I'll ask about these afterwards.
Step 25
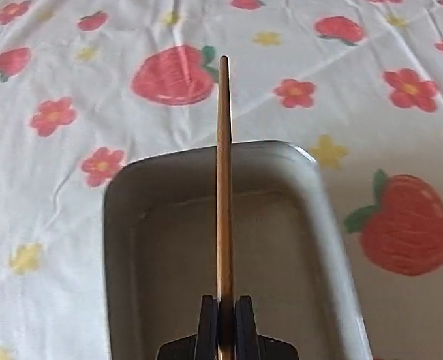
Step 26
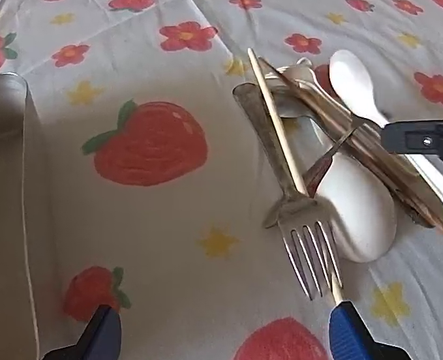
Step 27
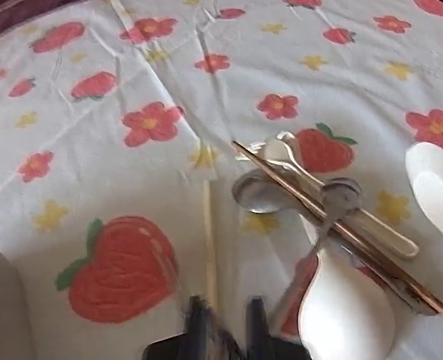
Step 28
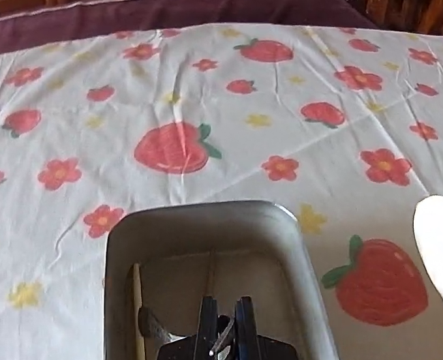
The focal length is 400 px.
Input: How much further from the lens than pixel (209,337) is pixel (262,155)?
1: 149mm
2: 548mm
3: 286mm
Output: 3
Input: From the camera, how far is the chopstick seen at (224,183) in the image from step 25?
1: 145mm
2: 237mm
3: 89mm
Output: 1
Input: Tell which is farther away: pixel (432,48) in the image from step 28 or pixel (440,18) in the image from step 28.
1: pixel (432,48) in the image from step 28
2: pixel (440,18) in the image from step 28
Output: 2
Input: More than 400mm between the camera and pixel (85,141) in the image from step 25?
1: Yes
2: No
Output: 2
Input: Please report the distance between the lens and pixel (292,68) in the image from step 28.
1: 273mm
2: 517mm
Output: 2
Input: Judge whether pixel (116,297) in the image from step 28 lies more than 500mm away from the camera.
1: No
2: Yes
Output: 1
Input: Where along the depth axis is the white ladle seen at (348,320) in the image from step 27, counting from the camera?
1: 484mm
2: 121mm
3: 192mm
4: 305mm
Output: 3
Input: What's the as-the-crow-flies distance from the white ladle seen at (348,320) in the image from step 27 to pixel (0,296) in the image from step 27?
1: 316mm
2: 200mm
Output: 2
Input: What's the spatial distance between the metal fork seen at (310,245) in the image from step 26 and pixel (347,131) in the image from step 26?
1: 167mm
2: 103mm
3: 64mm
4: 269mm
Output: 2
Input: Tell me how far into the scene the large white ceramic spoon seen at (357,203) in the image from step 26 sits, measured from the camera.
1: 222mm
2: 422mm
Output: 1
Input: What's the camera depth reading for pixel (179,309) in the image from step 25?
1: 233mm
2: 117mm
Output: 1
